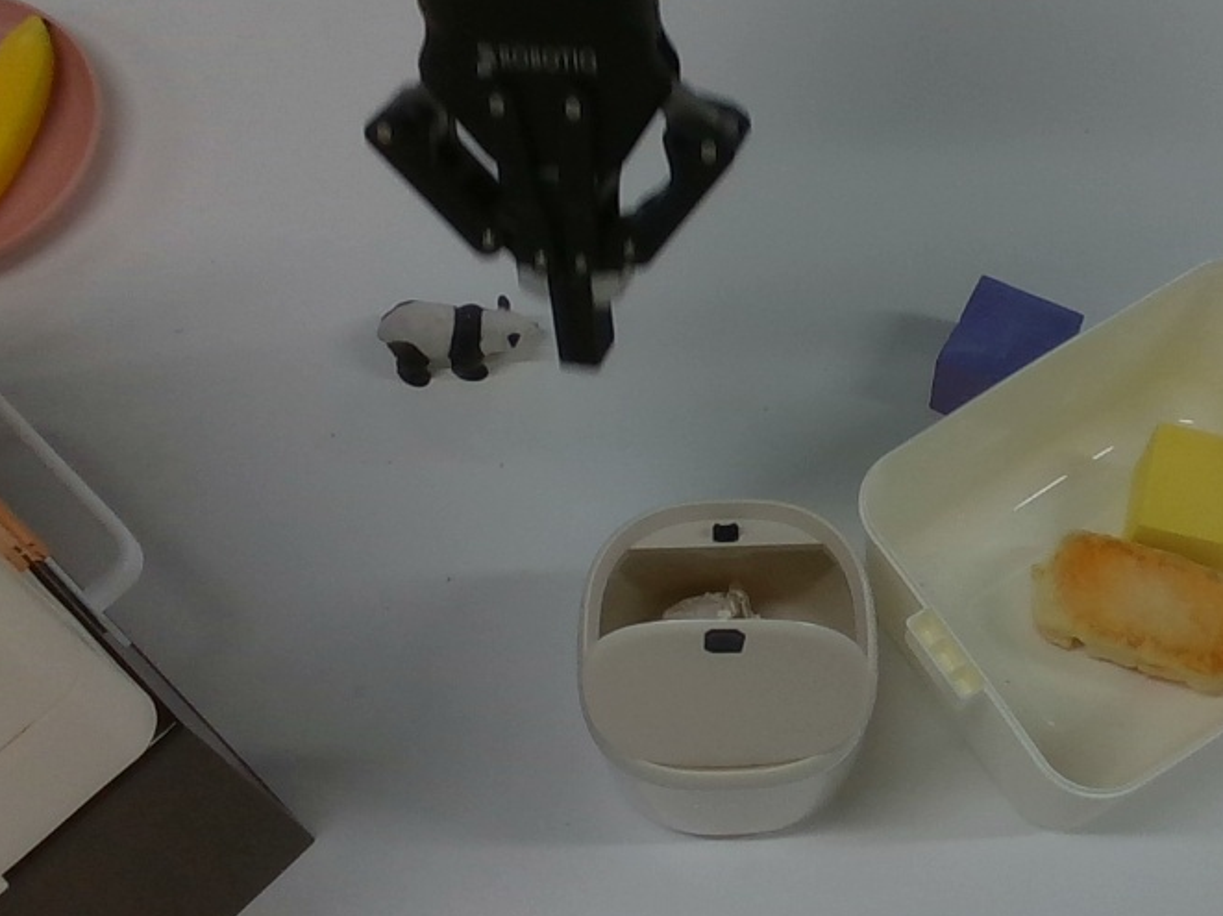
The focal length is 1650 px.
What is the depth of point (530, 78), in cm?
52.2
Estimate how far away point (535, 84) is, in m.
0.523
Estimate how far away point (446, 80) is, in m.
0.529
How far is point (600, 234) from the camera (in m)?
0.549
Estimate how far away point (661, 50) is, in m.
0.525
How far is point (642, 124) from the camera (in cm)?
52.5
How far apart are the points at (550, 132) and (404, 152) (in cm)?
5.3
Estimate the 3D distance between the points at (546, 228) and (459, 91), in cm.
5.3
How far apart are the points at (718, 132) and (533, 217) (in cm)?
7.2
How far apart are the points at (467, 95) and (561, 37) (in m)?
0.056
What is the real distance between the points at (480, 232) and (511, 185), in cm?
2.6
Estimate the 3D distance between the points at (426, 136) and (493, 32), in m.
0.070
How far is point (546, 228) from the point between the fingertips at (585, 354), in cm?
5.7
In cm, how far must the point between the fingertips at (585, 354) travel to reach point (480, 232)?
6.1
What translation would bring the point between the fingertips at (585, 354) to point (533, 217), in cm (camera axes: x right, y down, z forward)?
-1.1, -4.3, -4.3
